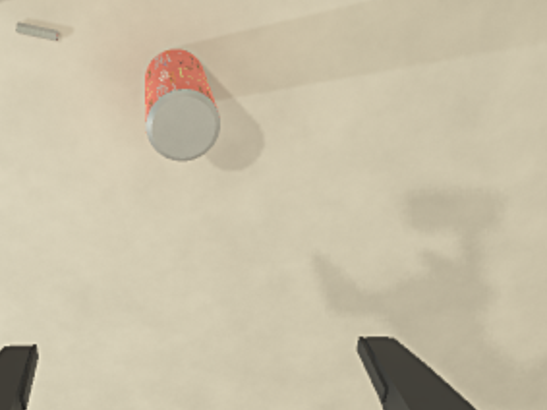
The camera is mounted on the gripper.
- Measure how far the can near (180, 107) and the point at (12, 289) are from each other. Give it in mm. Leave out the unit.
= 323
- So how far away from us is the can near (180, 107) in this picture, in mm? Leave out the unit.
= 426
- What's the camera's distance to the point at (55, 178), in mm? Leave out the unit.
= 568
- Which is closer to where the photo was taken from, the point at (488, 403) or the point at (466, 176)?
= point at (466, 176)
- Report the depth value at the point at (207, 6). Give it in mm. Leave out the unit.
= 531
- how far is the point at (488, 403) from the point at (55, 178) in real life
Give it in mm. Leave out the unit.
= 592
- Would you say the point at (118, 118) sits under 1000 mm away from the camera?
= yes
